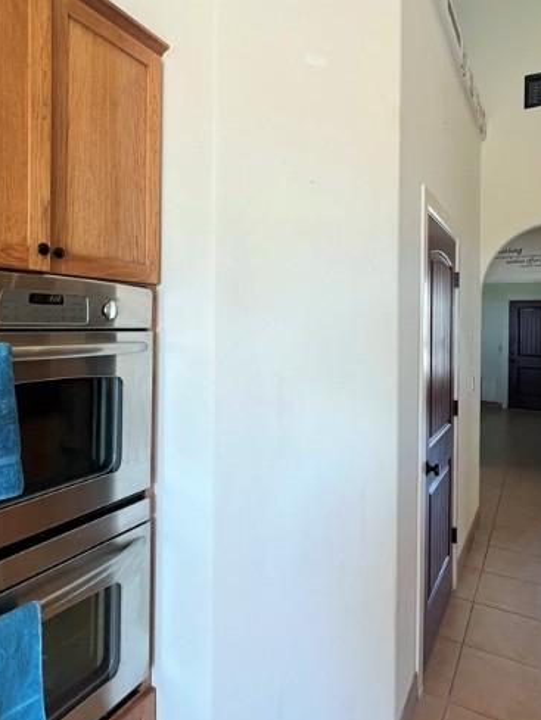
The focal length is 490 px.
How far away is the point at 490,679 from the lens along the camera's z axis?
7.36 feet

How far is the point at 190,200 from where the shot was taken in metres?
1.48

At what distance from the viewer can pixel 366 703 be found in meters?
1.74

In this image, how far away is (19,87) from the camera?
113 centimetres

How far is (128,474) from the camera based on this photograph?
1491 mm

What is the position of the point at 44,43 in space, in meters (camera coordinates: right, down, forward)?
(-0.56, -0.79, 1.16)

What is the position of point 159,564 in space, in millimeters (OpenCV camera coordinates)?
(-359, 658, 1629)

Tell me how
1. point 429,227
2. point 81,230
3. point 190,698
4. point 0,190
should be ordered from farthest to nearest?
point 429,227 → point 190,698 → point 81,230 → point 0,190

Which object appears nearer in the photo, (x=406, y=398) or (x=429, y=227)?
(x=406, y=398)

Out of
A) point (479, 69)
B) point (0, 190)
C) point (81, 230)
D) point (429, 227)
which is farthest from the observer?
point (479, 69)

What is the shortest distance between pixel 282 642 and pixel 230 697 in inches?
8.4

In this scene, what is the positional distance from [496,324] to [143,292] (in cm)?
928

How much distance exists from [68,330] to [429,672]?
86.1 inches

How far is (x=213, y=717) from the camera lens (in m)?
1.55

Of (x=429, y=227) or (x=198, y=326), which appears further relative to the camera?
(x=429, y=227)

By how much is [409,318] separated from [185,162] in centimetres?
98

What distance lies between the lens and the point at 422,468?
81.4 inches

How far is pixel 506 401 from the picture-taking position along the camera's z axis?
31.4ft

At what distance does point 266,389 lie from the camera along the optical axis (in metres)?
1.53

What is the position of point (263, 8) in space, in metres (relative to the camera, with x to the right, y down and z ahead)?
(-0.02, -1.10, 1.44)

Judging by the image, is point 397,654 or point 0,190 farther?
point 397,654

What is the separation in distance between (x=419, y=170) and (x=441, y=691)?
2.21 meters

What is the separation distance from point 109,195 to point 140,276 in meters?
0.25
